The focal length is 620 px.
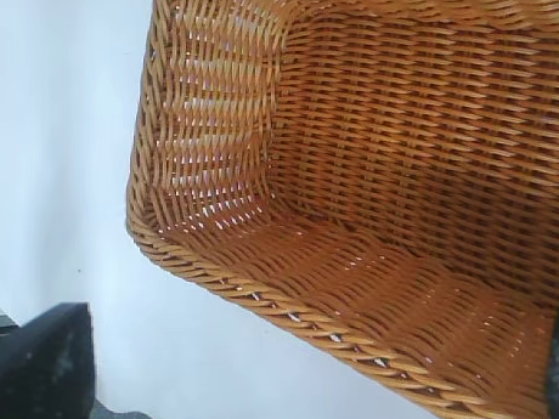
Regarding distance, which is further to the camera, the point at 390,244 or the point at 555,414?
the point at 390,244

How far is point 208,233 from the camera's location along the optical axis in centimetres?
36.0

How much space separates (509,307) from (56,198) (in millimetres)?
426

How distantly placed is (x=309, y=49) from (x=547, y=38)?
0.141 metres

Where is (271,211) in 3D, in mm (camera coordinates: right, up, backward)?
(-5, -1, -386)

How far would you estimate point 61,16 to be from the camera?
571 mm

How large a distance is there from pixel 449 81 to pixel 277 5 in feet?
0.379

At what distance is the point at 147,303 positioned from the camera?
488 millimetres

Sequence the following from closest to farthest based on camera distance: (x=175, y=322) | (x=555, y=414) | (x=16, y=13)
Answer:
(x=555, y=414), (x=175, y=322), (x=16, y=13)

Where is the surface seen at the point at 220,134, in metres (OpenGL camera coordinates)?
(-0.035, 0.046, -0.378)

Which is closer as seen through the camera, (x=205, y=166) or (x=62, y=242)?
(x=205, y=166)

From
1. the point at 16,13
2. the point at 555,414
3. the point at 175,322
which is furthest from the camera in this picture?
the point at 16,13

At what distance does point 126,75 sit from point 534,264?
1.154ft

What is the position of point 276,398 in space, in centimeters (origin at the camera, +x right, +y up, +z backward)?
(-0.2, -11.8, -39.6)

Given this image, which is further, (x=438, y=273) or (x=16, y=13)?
(x=16, y=13)

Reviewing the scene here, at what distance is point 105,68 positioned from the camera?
0.526 m

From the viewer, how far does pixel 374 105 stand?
1.117ft

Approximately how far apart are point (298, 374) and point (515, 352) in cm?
16.3

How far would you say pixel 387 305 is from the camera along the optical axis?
284mm

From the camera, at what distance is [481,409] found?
215mm

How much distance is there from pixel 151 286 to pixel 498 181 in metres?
0.288

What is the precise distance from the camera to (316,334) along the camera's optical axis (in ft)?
0.867

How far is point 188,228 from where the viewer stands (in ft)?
1.181
